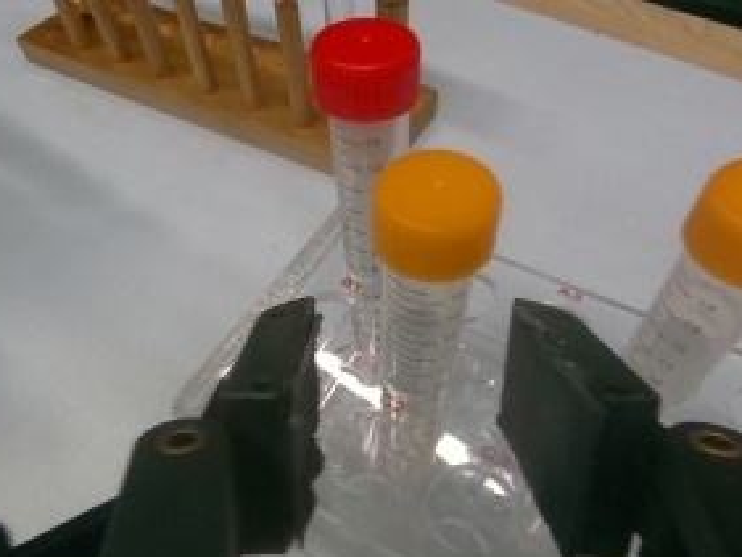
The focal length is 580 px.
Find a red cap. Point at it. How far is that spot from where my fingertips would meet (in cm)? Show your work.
Where the fingertips would meet: pixel (400, 360), depth: about 11.2 cm
Red cap: pixel (365, 54), depth: about 10.3 cm
Ahead = object depth - fingertip depth = 10.3 - 11.2 = -0.9 cm
Right of the fingertips: about -0.7 cm
Down from the fingertips: about -5.6 cm
Straight-line distance = sqrt(ahead^2 + right^2 + down^2) = sqrt((-0.9)^2 + (-0.7)^2 + (-5.6)^2) = 5.7 cm
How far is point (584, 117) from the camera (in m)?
0.295
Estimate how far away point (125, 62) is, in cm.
30.9
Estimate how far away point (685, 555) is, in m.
0.063
